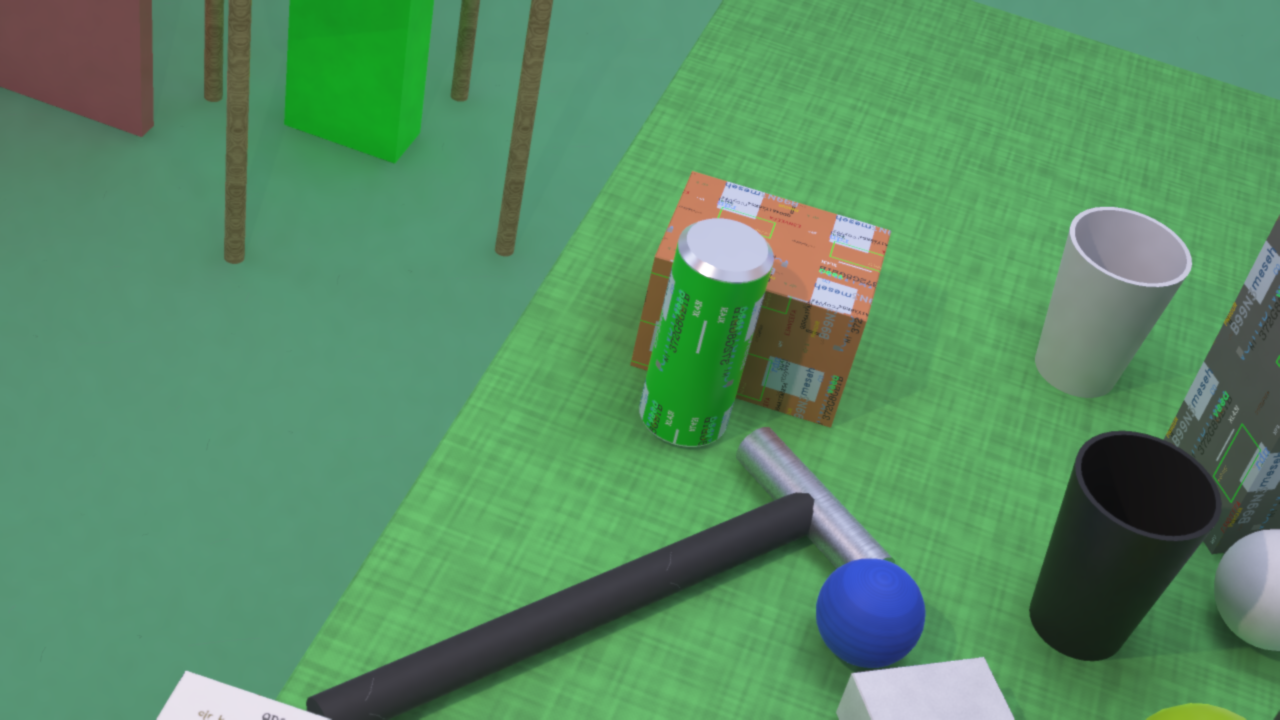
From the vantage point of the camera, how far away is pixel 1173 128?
1397mm

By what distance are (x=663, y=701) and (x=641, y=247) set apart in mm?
364

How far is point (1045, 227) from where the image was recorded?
127.0 cm

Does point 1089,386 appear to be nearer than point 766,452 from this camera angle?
No

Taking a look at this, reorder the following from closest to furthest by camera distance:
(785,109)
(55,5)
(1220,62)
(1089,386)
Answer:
1. (1089,386)
2. (785,109)
3. (55,5)
4. (1220,62)

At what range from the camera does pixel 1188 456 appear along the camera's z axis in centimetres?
94.3

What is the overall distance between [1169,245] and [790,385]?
256mm

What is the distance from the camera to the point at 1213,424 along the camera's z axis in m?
1.04

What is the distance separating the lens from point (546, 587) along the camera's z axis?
0.95 metres

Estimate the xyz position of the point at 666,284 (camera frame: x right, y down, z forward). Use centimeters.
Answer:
(1.5, -4.4, 104.2)

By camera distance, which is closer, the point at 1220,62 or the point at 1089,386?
the point at 1089,386

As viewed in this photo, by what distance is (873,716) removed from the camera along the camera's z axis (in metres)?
0.88

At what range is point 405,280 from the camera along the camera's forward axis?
2500 mm

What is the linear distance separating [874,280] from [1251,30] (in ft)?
8.80

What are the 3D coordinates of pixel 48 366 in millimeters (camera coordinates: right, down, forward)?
(-745, 8, 2264)

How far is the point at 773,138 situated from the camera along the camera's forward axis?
1294 mm

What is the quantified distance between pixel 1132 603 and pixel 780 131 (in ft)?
1.62
